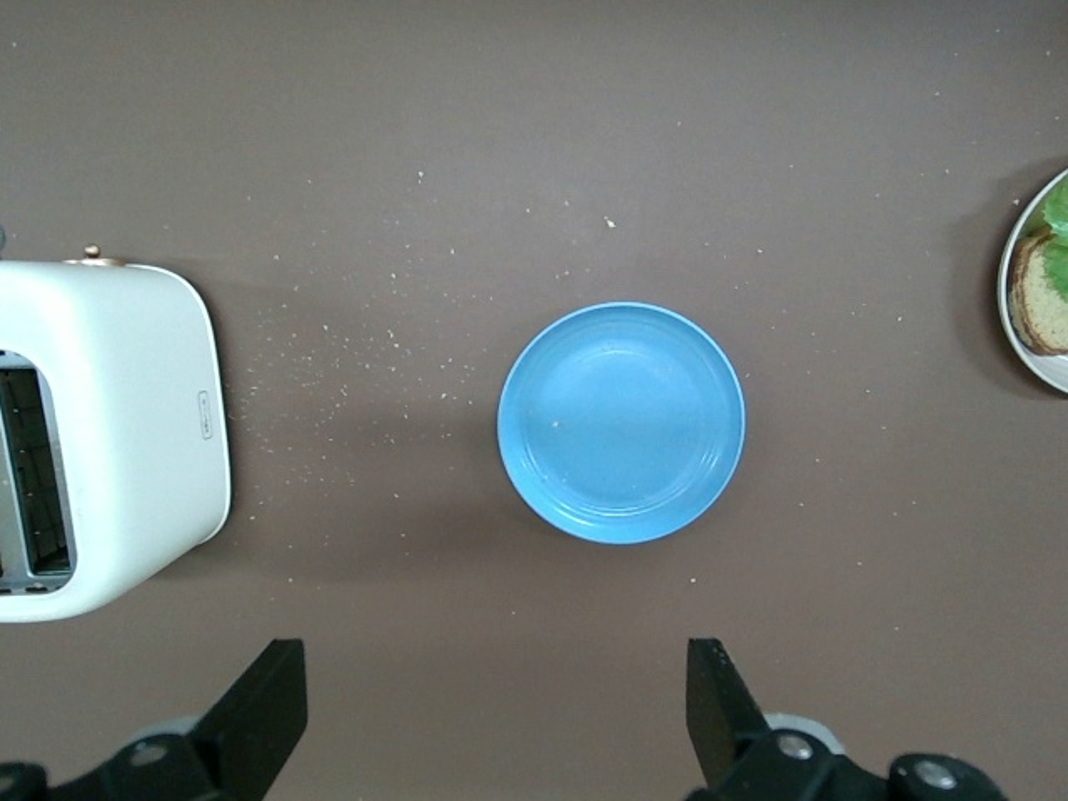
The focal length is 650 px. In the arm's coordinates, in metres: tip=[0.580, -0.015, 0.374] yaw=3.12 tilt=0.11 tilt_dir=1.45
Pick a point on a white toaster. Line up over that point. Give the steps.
White toaster: pixel (112, 424)
Where the gripper would land: (531, 395)
Error right in the picture ≈ -0.252 m
Error up in the picture ≈ 0.014 m (measured parallel to the ground, though from here the point appears below the landing spot)
Picture right, in the arm's axes = (cos(yaw), sin(yaw)) = (cos(3.12), sin(3.12)) = (-1.000, 0.022)
Picture up, in the arm's axes = (-sin(yaw), cos(yaw)) = (-0.022, -1.000)
Move = error right × picture right + error up × picture up = -0.252 × (-1.000, 0.022) + 0.014 × (-0.022, -1.000) = (0.252, -0.020) m
Target = tip + move = (0.580, -0.015) + (0.252, -0.020) = (0.832, -0.035) m
Length of the move = √(0.252² + (-0.020)²) = 0.253 m
Already lined up (within 0.02 m)? 0.253 ≥ 0.02, so no
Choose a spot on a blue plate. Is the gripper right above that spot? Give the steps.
Blue plate: pixel (621, 416)
Where the gripper would land: (531, 395)
Error right in the picture ≈ 0.073 m
Error up in the picture ≈ -0.019 m
Picture right, in the arm's axes = (cos(yaw), sin(yaw)) = (cos(3.12), sin(3.12)) = (-1.000, 0.022)
Picture up, in the arm's axes = (-sin(yaw), cos(yaw)) = (-0.022, -1.000)
Move = error right × picture right + error up × picture up = 0.073 × (-1.000, 0.022) + (-0.019) × (-0.022, -1.000) = (-0.073, 0.021) m
Target = tip + move = (0.580, -0.015) + (-0.073, 0.021) = (0.507, 0.006) m
Length of the move = √((-0.073)² + 0.021²) = 0.076 m
Lined up (within 0.02 m)? 0.076 ≥ 0.02, so no
